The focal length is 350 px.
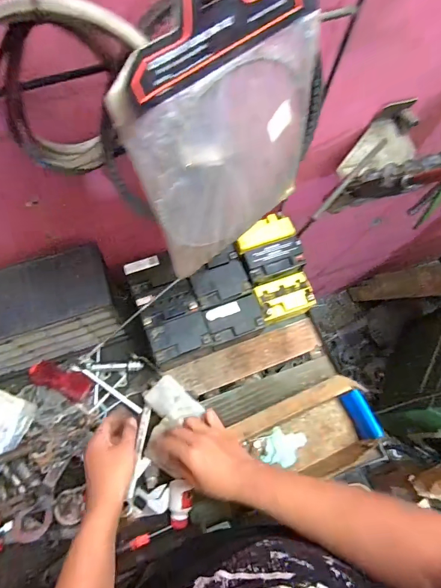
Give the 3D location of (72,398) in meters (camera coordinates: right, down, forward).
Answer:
(-0.282, 0.197, 0.659)

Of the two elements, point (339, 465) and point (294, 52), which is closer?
point (294, 52)

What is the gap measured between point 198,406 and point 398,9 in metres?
0.670

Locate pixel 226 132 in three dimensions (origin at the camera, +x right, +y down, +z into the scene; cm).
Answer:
(0.5, -14.6, 31.9)

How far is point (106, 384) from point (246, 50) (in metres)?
0.594

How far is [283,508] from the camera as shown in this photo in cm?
45.8

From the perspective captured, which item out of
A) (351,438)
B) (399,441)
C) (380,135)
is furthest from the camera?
(399,441)

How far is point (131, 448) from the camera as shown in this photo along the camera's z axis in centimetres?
49.8

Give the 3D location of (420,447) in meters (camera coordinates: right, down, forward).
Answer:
(0.703, 0.541, 1.317)

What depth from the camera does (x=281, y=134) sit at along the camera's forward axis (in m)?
0.388

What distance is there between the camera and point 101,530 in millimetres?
422

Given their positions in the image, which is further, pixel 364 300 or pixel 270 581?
pixel 364 300

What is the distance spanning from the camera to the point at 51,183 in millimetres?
556

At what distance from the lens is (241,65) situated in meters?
0.296

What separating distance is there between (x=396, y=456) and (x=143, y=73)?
1509mm

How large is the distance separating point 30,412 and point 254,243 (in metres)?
0.524

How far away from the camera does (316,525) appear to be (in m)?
0.435

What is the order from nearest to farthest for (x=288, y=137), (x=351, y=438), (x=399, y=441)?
(x=288, y=137)
(x=351, y=438)
(x=399, y=441)

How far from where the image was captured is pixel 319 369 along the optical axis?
2.475 feet

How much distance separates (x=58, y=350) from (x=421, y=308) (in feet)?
4.160

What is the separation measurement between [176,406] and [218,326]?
16.9 cm

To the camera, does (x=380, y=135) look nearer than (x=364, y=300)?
Yes

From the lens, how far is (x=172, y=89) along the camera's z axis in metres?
0.266
